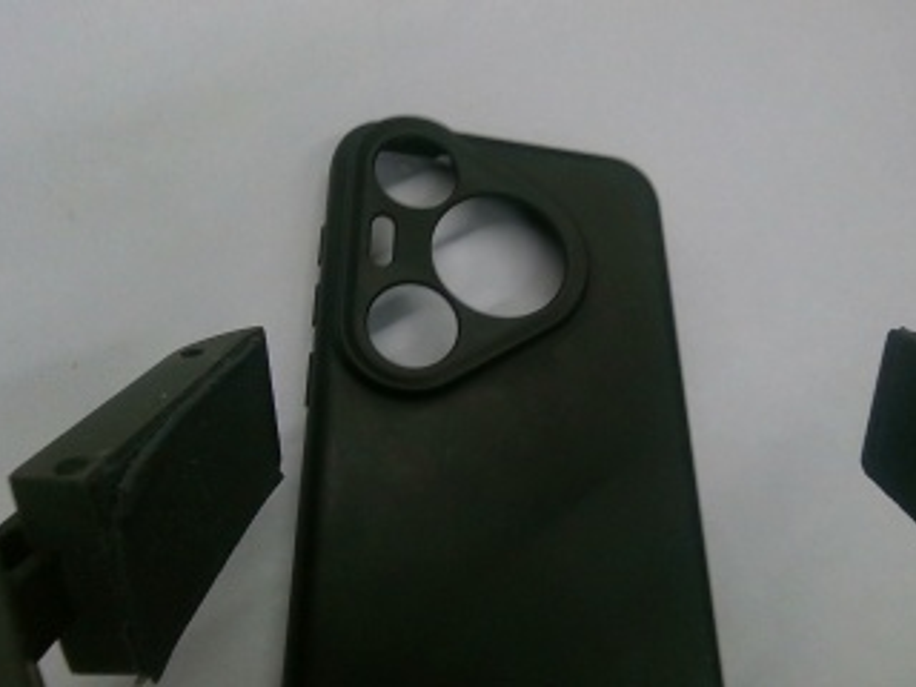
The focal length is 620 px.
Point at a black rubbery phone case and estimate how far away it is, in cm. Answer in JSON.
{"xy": [502, 565], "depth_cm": 11.2}
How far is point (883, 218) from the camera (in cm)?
18.4
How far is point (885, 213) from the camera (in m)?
0.18
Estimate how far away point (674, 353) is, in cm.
13.8
